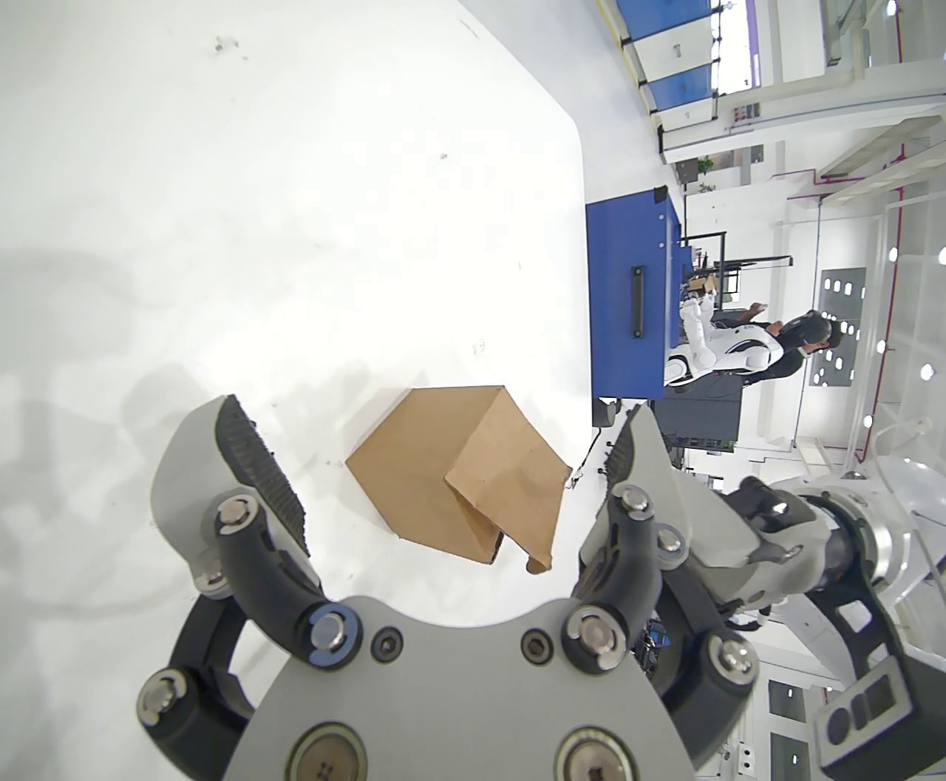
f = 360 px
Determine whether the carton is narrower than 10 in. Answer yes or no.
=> yes
